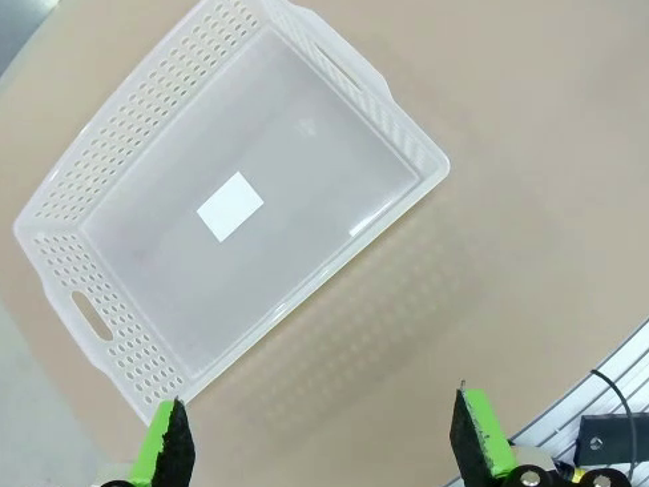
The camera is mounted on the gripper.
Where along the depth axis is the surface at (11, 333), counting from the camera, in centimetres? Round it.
147cm
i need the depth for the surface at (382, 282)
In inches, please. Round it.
15in
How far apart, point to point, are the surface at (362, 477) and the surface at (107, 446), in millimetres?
254mm
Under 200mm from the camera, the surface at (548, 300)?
No
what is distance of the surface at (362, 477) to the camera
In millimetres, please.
373mm
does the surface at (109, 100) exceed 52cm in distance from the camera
No
